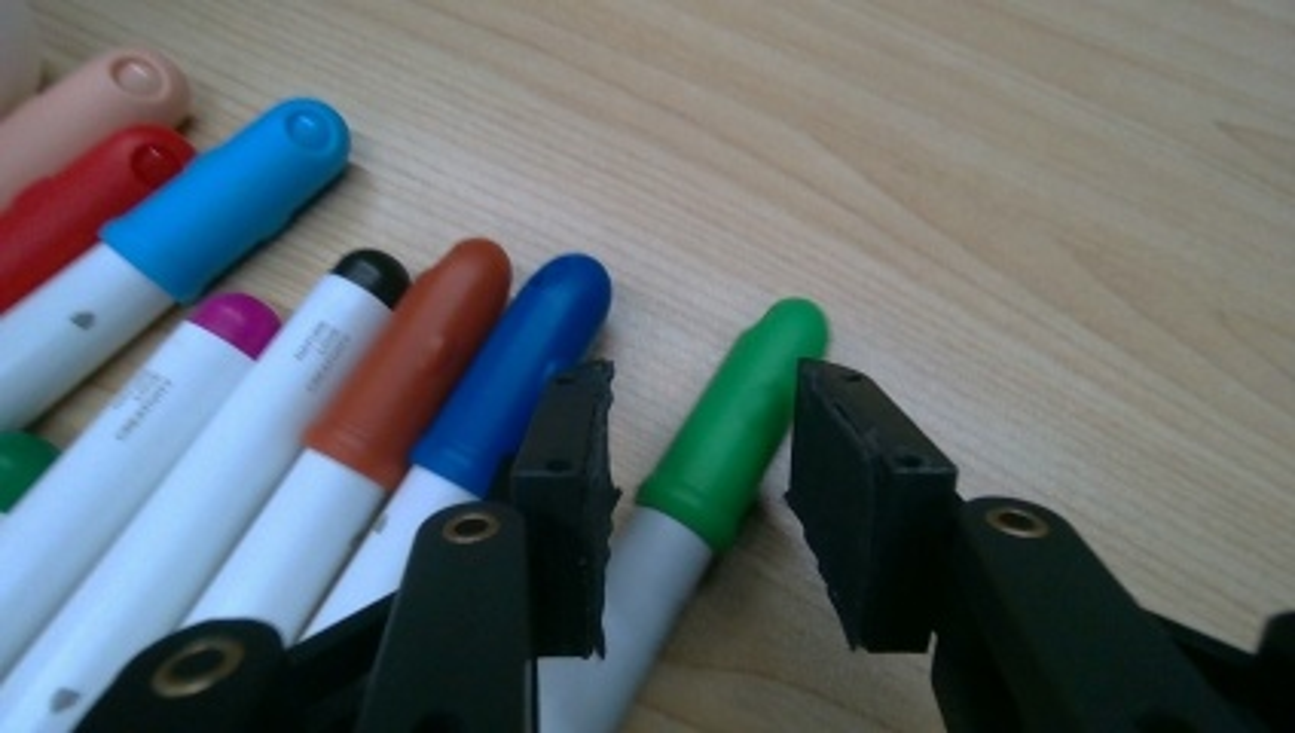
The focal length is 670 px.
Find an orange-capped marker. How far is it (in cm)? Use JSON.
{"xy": [285, 560], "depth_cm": 9.7}
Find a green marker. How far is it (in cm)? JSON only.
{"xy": [697, 490], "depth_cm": 10.5}
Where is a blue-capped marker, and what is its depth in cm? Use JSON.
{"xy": [551, 322], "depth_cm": 11.2}
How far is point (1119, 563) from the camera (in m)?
0.118
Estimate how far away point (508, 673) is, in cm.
4.8
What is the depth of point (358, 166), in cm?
14.2
